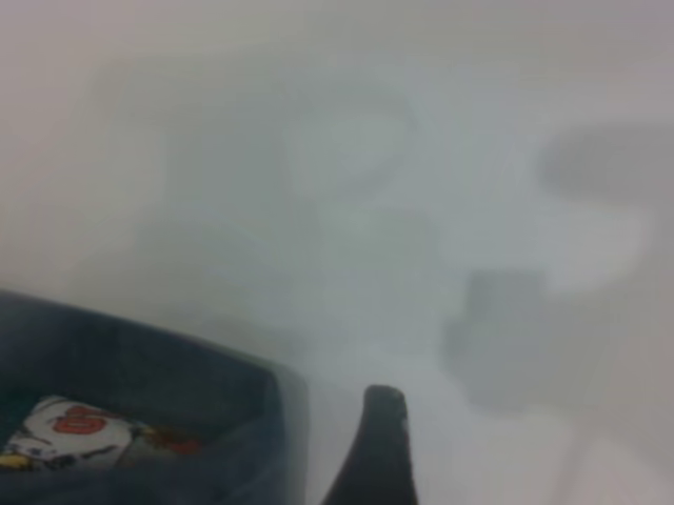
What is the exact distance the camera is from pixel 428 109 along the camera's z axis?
0.25 metres

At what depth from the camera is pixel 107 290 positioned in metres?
0.28

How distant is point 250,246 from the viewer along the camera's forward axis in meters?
0.27

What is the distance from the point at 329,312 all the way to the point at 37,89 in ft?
0.54

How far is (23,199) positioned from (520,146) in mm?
217

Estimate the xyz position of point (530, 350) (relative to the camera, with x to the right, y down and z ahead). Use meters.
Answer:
(0.075, 0.035, 0.243)

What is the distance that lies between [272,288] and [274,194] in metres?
0.04

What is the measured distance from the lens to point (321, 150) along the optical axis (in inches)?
10.16

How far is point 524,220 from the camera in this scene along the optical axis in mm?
241

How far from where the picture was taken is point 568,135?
0.24 meters

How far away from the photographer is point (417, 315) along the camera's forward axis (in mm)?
253

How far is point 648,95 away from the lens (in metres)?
0.23

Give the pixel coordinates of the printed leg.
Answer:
(75,431)

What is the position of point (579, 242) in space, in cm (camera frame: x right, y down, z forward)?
(9.1, -0.6, 23.7)
